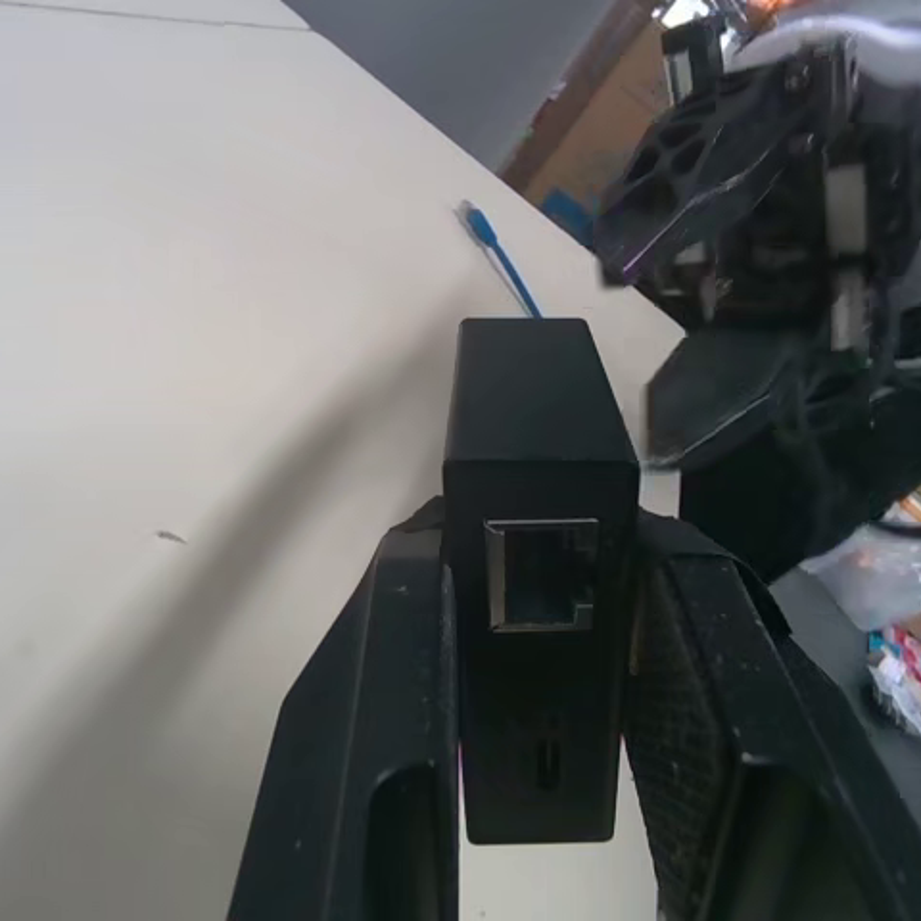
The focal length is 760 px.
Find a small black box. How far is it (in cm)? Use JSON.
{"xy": [540, 461], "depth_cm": 7.4}
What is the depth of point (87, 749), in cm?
15.0
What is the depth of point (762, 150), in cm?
14.5
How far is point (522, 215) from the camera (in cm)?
59.4
